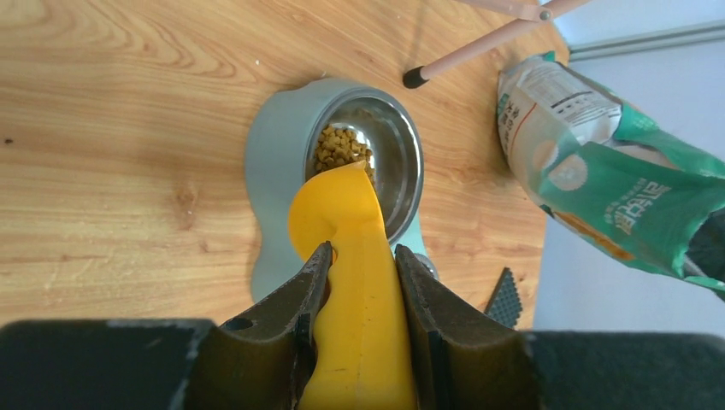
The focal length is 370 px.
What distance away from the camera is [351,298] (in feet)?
0.326

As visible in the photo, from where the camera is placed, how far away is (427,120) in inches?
17.38

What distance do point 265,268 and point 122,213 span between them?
4.08 inches

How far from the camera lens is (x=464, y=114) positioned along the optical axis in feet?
1.657

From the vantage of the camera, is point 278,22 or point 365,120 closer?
point 278,22

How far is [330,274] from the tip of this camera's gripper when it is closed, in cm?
3.6

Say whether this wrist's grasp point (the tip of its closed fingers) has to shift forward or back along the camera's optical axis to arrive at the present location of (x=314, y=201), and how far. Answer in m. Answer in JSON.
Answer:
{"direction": "forward", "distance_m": 0.025}

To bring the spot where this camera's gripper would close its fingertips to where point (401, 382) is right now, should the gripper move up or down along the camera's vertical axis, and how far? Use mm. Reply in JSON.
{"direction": "down", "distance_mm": 18}

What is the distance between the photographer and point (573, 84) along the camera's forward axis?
0.485 metres

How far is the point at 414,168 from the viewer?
34.2 cm

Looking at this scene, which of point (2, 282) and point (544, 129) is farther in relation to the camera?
point (544, 129)

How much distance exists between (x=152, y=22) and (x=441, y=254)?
40.1cm

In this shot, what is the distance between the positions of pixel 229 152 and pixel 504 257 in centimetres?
54.2

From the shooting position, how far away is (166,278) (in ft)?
0.791

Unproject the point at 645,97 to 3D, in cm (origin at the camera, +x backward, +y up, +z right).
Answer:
(-79.3, 24.1, 60.1)

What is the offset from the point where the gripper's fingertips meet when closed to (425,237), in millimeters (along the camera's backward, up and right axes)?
(-315, -19, 72)

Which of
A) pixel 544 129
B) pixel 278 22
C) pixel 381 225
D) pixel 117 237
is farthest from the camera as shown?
pixel 544 129

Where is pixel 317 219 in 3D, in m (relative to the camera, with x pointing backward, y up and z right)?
(-0.171, -0.005, -0.024)

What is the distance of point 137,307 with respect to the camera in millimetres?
230

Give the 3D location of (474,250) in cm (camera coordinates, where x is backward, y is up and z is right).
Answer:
(-57.0, -6.5, 16.2)

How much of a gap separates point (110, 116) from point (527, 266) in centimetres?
74.6

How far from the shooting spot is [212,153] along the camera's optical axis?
0.255 metres

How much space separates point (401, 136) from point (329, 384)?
282 mm

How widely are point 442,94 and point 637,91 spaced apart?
24.35 inches

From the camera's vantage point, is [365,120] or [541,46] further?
[541,46]

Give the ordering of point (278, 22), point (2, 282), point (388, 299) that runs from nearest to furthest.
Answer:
point (388, 299)
point (2, 282)
point (278, 22)

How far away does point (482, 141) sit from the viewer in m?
0.554
